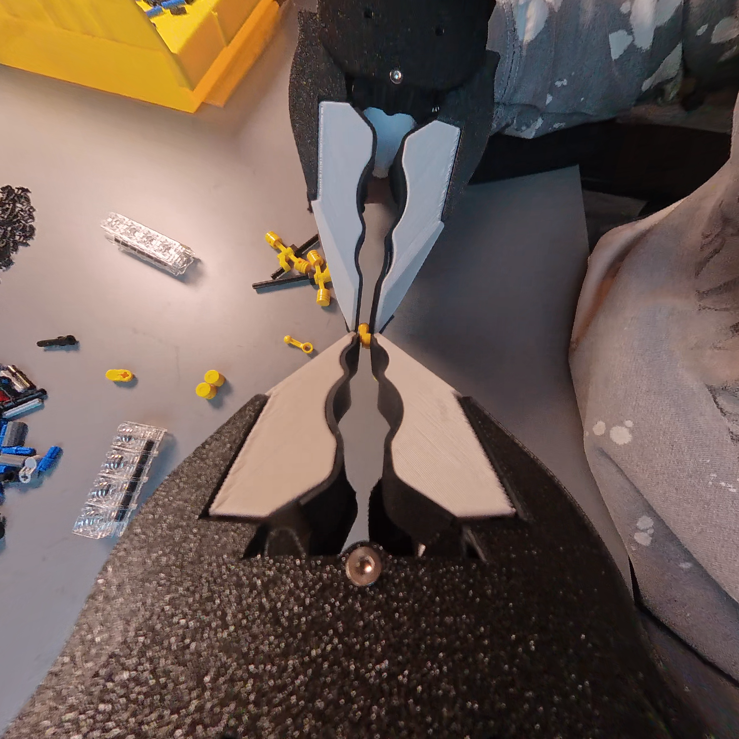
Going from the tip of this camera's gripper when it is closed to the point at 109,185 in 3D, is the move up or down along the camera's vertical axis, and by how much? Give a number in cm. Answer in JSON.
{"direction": "up", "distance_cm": 14.7}

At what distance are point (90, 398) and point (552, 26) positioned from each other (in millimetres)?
386

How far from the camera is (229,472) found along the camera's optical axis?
0.237 feet

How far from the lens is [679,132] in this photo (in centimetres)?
31.0

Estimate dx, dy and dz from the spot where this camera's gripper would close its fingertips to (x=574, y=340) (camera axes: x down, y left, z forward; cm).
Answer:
(-0.6, -14.3, 6.3)

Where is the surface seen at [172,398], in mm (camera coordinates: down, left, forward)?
(20, 138, 217)

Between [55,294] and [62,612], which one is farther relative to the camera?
[55,294]

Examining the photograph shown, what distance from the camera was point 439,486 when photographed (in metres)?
0.07

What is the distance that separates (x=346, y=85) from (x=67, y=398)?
262 millimetres

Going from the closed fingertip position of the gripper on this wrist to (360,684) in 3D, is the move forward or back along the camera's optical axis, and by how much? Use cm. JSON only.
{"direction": "back", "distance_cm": 11.2}

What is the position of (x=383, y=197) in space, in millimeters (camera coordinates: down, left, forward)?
(-148, -12, 266)

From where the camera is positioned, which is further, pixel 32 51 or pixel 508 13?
pixel 32 51

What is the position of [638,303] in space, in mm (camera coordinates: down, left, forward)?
(-38, -156, 180)

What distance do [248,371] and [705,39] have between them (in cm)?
36.8

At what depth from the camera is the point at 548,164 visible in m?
0.27

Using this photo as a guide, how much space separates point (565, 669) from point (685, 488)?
15.6 centimetres

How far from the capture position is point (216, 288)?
24.2cm

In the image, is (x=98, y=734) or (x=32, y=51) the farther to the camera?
(x=32, y=51)

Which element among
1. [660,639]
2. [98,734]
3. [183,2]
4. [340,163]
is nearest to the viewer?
[98,734]

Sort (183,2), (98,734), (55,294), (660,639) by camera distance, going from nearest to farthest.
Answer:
(98,734) → (660,639) → (55,294) → (183,2)

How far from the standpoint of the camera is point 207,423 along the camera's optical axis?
21.2 centimetres

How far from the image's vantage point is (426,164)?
14.4 centimetres

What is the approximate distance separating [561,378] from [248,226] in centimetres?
27.1

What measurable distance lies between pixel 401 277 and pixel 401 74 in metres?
0.09

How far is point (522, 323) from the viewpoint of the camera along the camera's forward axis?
9.12 inches

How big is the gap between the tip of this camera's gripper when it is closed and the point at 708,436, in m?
0.16

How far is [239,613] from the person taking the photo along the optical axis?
46mm
